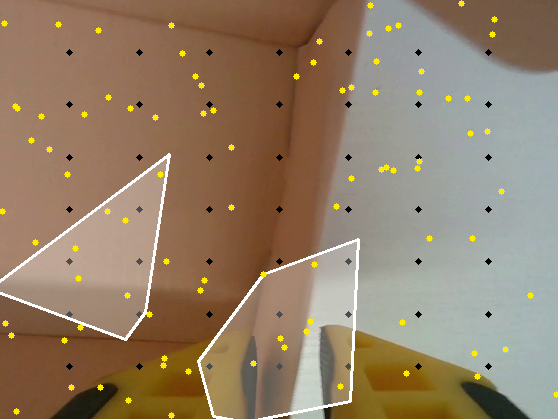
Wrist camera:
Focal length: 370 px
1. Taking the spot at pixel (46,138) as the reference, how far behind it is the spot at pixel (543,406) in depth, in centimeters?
4.3
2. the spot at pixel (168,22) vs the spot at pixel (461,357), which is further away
spot at pixel (461,357)
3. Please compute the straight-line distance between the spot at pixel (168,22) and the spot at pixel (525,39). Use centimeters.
11.9
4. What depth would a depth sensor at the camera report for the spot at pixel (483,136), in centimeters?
12.7
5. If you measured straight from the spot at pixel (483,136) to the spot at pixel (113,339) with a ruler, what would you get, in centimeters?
14.5
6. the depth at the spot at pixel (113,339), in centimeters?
12.2
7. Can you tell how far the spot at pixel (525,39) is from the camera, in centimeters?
12.3
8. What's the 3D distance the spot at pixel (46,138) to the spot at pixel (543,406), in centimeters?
21.1
